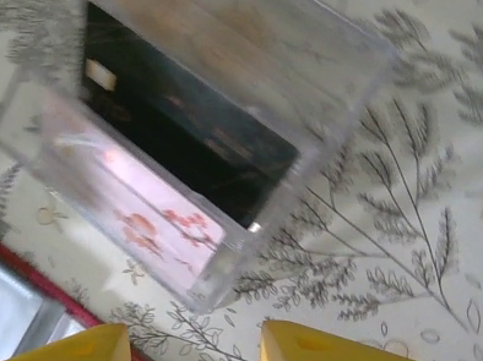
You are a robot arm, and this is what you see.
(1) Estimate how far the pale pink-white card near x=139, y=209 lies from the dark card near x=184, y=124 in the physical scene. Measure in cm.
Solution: 4.4cm
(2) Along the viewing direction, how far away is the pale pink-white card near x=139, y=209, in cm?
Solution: 18.6cm
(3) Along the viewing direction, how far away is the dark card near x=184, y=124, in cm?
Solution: 16.1cm
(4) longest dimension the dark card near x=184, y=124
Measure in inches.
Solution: 3.2in
